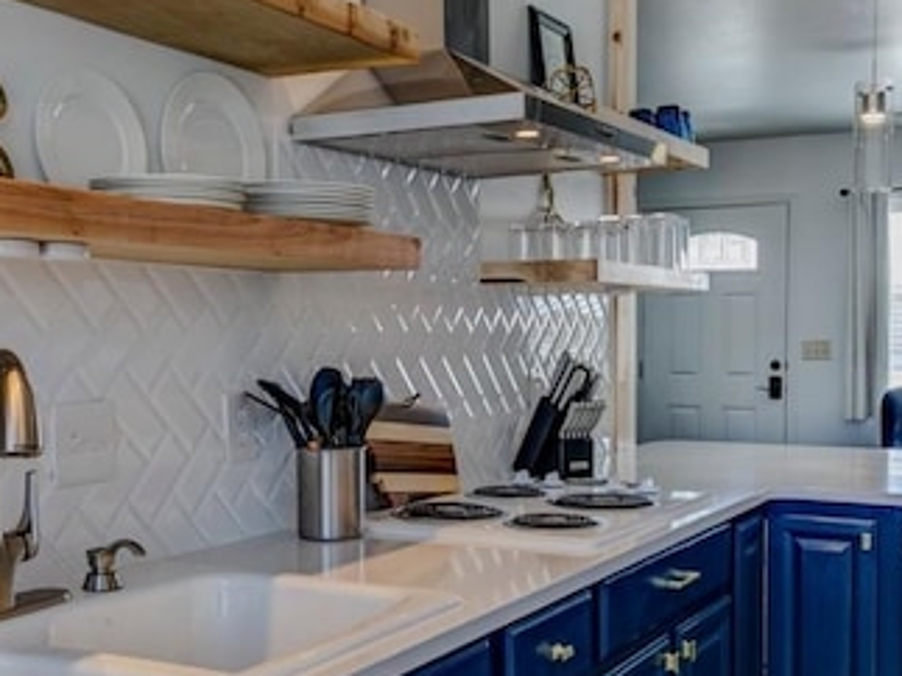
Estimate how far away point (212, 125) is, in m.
2.186
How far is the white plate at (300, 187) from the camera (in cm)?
191.4
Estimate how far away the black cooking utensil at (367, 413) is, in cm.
233.2
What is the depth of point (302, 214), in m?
1.916
